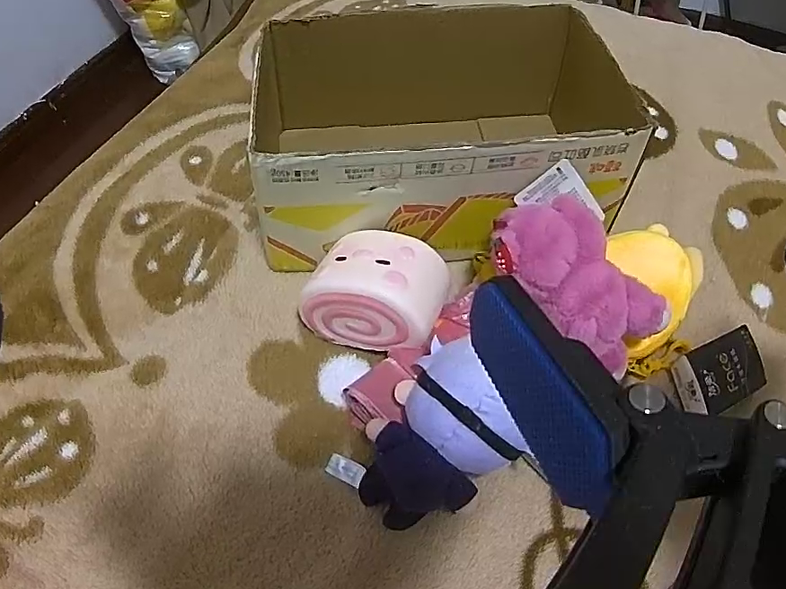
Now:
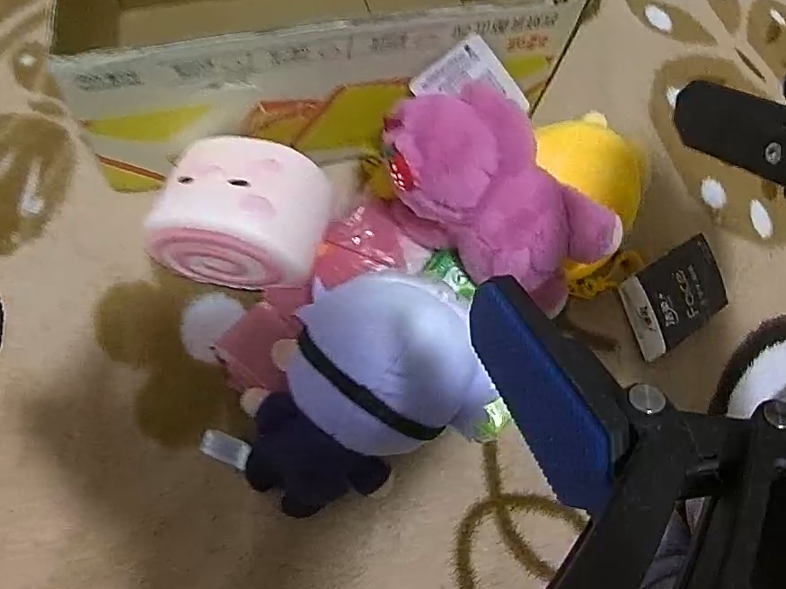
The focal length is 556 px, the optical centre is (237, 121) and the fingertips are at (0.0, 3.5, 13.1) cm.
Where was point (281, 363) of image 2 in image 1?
[401, 399]
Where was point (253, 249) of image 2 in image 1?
[390, 311]
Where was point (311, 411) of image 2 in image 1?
[423, 430]
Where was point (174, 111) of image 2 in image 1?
[337, 206]
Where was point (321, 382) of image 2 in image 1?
[433, 405]
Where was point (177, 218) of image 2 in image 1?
[332, 285]
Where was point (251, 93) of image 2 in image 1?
[396, 197]
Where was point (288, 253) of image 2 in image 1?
[415, 317]
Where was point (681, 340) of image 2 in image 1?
[722, 410]
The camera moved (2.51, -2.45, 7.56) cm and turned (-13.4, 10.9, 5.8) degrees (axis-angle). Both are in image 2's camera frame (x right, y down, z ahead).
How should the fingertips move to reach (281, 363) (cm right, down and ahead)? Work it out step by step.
Same point in image 1: (401, 399)
Lens distortion: too large to triangulate
Depth ≈ 20.4 cm
Right of the camera ≈ 1.8 cm
Down from the camera ≈ 9.6 cm
Offset = (right, down, depth) − fingertips = (1.8, 9.6, 20.4) − (0.0, 3.5, 13.1) = (1.8, 6.1, 7.3) cm
Would closing now pinch that exact spot? no
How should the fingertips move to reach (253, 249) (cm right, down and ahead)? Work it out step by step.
Same point in image 1: (390, 311)
Lens distortion: too large to triangulate
Depth ≈ 21.6 cm
Right of the camera = (x − centre x) × depth / focal length = (253 − 237) × 21.6 / 556 = 0.6 cm
Down from the camera = (y − centre y) × depth / focal length = (249 − 121) × 21.6 / 556 = 5.0 cm
Offset = (right, down, depth) − fingertips = (0.6, 5.0, 21.6) − (0.0, 3.5, 13.1) = (0.6, 1.5, 8.5) cm
Would closing now pinch that exact spot? no
